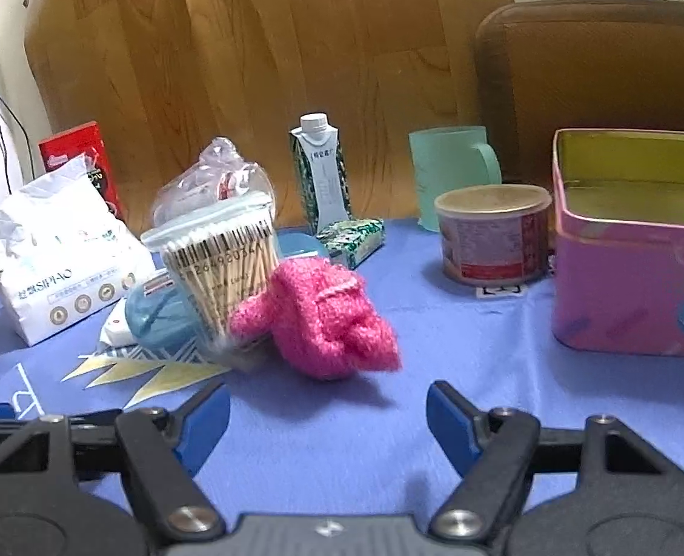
The actual distance between point column 311, row 103 and the swab bag at column 223, row 263 is close to 35.3 centimetres.
The nearer to the camera, of the swab bag at column 223, row 263 and point column 292, row 149, is the swab bag at column 223, row 263.
From the viewpoint, point column 447, row 213 is farther than point column 678, row 228 by approximately 14.2 centimetres.
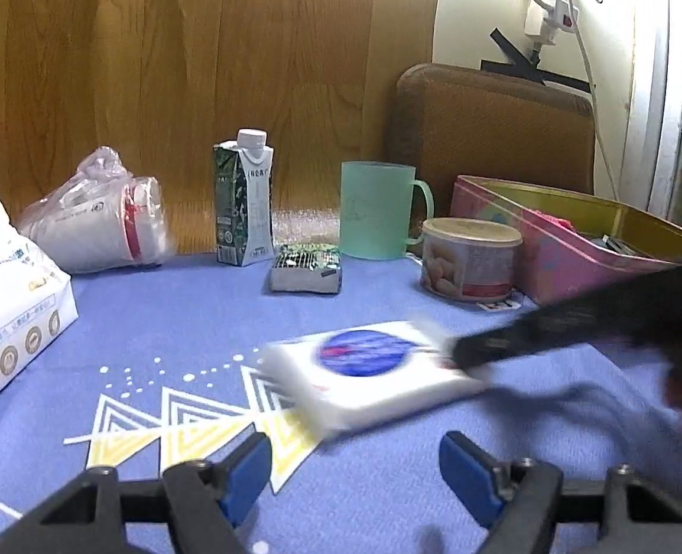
The actual distance between point column 481, row 354 and the blue tablecloth at column 381, row 499 is close to 7.1 centimetres.
The nearer to the camera, of point column 22, row 325 and point column 440, row 58, is point column 22, row 325.
From the viewpoint, point column 122, row 61 is farther than the blue tablecloth at column 381, row 499 by approximately 25.8 centimetres.
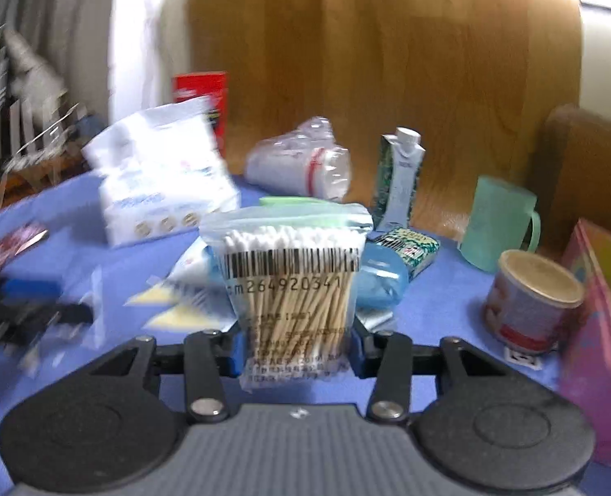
The actual distance between the swab bag at column 293, row 287 and point column 449, row 239 is close to 35.1 centimetres.
The nearer to the camera, of the swab bag at column 293, row 287 and point column 188, row 43, is the swab bag at column 293, row 287.
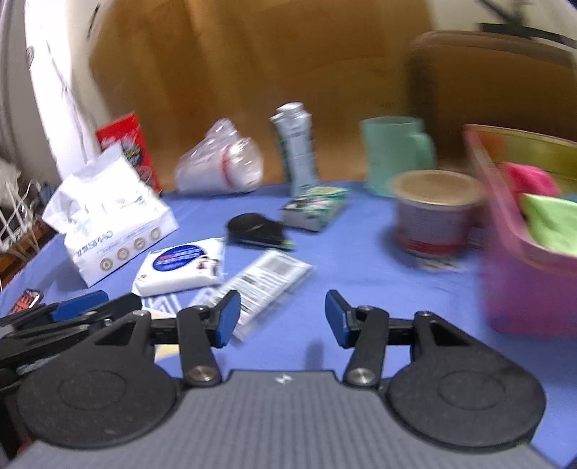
The actual distance between the mouse at column 257, row 231 and point column 77, row 268 is close to 23.1 centimetres.
The nearer to the camera, of the mouse at column 257, row 231 and the flat barcode packet at column 263, row 280, is the flat barcode packet.
